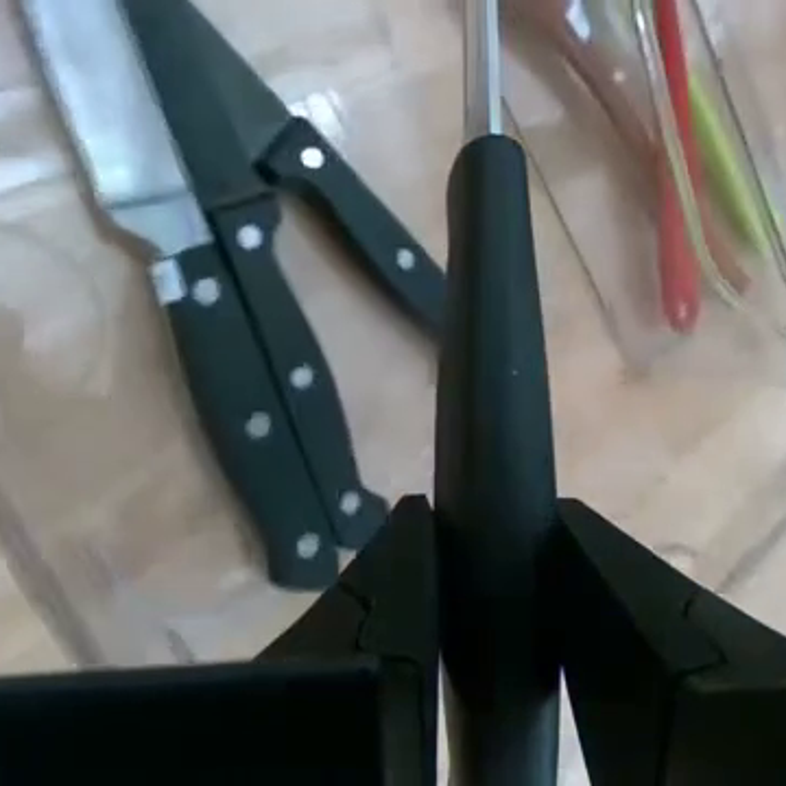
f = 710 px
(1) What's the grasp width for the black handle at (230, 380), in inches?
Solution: 0.8 inches
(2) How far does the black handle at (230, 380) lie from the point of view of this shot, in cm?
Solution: 18.1 centimetres
